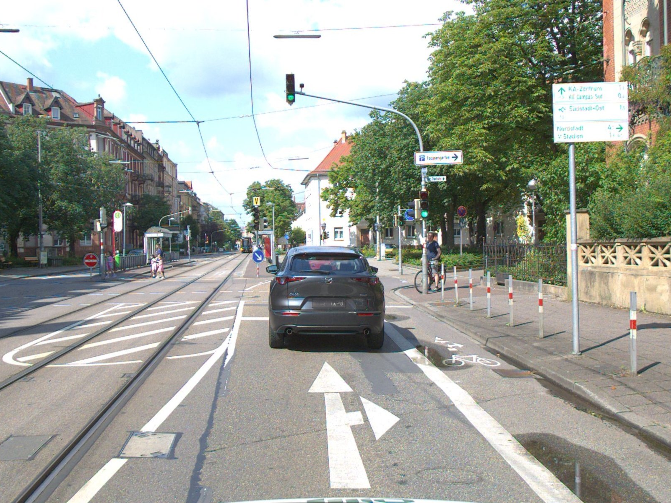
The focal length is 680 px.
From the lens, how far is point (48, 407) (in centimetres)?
644

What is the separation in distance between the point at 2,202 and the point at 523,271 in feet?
126

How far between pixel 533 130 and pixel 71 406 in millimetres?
26090

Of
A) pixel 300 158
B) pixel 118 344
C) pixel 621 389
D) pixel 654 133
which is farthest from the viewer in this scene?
pixel 300 158

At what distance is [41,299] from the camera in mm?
21338

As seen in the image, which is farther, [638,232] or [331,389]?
[638,232]

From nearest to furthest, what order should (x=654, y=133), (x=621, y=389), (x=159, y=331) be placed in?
(x=621, y=389)
(x=159, y=331)
(x=654, y=133)

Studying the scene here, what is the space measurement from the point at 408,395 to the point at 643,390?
244 centimetres

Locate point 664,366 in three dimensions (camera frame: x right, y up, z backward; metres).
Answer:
(3.88, -1.29, -8.04)

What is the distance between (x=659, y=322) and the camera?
11482 mm

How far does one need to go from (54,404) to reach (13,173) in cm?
4411

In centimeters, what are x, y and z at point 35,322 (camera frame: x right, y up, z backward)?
(-638, -144, -1429)

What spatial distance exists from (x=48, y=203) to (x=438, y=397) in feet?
184

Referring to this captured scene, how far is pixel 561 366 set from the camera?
8467 mm

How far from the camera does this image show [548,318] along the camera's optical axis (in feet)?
42.9

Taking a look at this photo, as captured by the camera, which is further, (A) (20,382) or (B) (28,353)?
(B) (28,353)

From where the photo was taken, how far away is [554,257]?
18.3 metres

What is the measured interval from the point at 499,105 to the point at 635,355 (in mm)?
23101

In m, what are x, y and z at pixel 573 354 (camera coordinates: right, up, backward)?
(3.17, -1.31, -9.11)

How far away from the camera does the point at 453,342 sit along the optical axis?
36.4 feet

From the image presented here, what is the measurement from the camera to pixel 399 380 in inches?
310

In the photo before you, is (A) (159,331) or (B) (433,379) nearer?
(B) (433,379)

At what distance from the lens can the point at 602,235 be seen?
14990 mm
